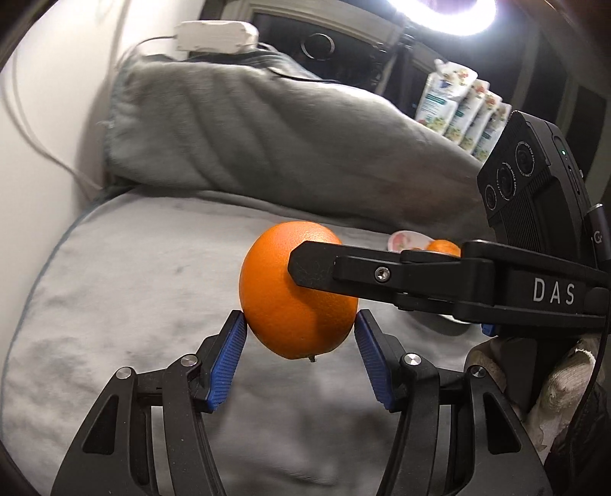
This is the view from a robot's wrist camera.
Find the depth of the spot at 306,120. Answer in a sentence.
Looking through the camera, the spot at 306,120 is about 25.2 centimetres away.
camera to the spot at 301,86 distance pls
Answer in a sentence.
In this image, the depth of the spot at 301,86 is roughly 22.8 centimetres.
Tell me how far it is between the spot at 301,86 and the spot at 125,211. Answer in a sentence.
The spot at 301,86 and the spot at 125,211 sit about 27.6 centimetres from each other.
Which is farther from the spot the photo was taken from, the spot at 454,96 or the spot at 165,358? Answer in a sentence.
Given the spot at 454,96 and the spot at 165,358, the farther one from the lens is the spot at 454,96.
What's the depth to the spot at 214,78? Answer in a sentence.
The range from the camera to the spot at 214,78 is 21.3 centimetres.
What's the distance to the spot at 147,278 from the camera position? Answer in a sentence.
The spot at 147,278 lies at roughly 19.6 centimetres from the camera.
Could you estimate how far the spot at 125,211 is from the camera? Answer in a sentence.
The estimated depth of the spot at 125,211 from the camera is 24.6 centimetres.
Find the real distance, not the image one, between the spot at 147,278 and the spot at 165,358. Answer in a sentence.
Measured in 3D, the distance from the spot at 147,278 to the spot at 165,358 is 8.6 centimetres.
